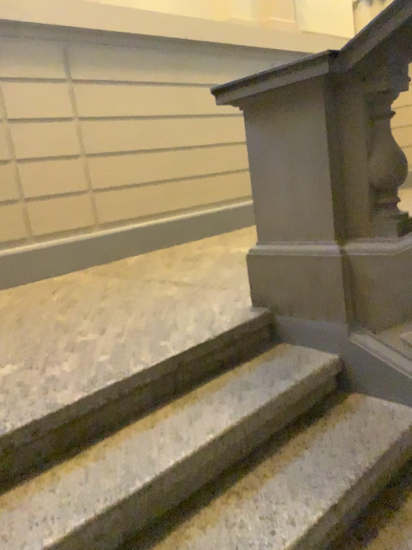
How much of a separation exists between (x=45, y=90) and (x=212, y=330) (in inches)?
111

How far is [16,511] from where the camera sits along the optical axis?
48.2 inches

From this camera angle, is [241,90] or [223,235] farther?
[223,235]

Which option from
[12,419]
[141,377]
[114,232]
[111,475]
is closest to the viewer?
[111,475]

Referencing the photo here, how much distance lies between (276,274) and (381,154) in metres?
0.64

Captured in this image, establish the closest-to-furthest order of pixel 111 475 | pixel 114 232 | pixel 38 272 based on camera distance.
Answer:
pixel 111 475 < pixel 38 272 < pixel 114 232

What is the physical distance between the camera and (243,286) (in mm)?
2668

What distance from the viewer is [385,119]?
1.72 metres

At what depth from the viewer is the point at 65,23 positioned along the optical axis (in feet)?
12.6

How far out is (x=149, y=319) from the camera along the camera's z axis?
2.27 m

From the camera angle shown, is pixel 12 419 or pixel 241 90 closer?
pixel 12 419

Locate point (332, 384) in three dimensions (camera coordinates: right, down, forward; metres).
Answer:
(0.51, 0.44, 1.92)

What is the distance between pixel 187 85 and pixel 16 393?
13.3ft

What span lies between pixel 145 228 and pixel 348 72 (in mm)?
3019

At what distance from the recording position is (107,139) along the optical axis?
424cm

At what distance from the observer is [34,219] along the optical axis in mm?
3818

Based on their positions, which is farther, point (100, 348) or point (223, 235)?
point (223, 235)

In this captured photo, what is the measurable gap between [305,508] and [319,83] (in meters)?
1.41

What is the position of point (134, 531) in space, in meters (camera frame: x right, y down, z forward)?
(-0.19, 0.69, 1.30)

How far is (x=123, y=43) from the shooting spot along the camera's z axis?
14.0ft

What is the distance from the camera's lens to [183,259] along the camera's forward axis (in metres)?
3.76

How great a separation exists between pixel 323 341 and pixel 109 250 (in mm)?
2647

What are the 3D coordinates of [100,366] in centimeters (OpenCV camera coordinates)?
(-38, 33, 174)
